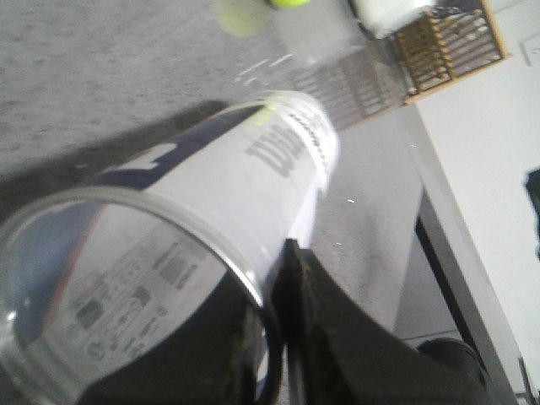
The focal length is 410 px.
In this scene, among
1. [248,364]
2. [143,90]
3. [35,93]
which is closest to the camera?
[248,364]

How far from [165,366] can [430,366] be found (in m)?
0.040

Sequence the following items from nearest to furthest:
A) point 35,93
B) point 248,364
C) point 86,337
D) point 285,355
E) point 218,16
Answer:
point 248,364 → point 285,355 → point 86,337 → point 35,93 → point 218,16

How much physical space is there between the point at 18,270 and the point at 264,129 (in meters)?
0.091

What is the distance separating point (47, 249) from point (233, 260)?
0.224ft

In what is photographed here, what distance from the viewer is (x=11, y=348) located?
0.122 metres

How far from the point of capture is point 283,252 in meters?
0.118

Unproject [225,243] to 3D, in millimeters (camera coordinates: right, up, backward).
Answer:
(-10, -14, -95)

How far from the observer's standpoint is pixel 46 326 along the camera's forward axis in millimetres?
130

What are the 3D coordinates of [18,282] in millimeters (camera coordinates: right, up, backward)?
(-73, -28, -120)

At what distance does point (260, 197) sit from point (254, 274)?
31 millimetres

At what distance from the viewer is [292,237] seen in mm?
128

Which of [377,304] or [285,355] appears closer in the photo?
[285,355]

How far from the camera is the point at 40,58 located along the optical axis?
169 mm

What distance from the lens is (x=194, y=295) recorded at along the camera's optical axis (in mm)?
161

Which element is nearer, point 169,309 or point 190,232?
point 190,232

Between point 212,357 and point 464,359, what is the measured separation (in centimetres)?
49.6

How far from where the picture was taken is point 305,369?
78 millimetres

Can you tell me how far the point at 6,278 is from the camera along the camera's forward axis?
4.61 inches

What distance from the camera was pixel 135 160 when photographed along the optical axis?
114 millimetres

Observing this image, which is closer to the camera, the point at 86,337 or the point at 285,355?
the point at 285,355

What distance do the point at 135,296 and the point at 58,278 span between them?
0.028m

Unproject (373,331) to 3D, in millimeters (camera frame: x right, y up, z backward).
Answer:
(19, -27, -76)
